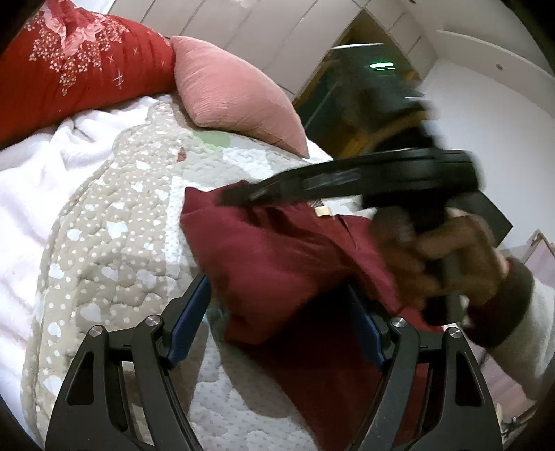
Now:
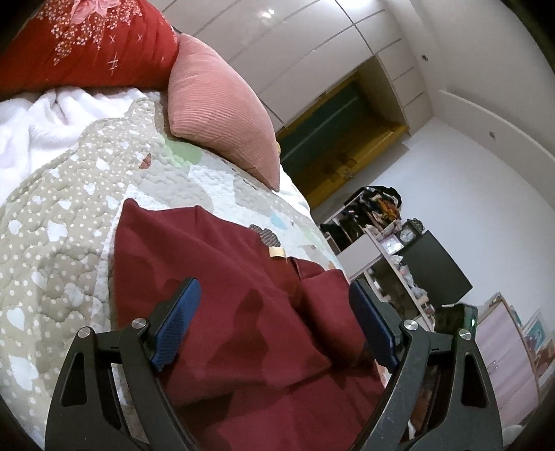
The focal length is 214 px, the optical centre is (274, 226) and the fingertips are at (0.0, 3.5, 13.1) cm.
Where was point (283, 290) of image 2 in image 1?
[333, 248]
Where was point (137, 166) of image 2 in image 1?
[174, 160]
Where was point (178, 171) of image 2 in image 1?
[213, 157]
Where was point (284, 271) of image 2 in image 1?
[333, 228]
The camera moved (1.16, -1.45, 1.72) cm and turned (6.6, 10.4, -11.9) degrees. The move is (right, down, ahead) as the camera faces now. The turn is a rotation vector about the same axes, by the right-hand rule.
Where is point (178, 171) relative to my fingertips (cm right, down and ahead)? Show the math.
Match in image 1: (213, 157)
Lens distortion: small
Without the rotation = (213, 157) rotated by (-6.6, -10.4, 11.9) degrees = (185, 164)
Disparity in x = 185 - 178 = 7 px, too small to triangulate
Depth by eye ≈ 27.7 cm
Right of the camera ≈ -13.7 cm
Down from the camera ≈ -7.9 cm
Offset = (right, down, depth) - fingertips = (-13.7, -7.9, 27.7) - (0.0, 3.5, 13.1) = (-13.7, -11.4, 14.6) cm
If I closed now, would that point be between the fingertips? no
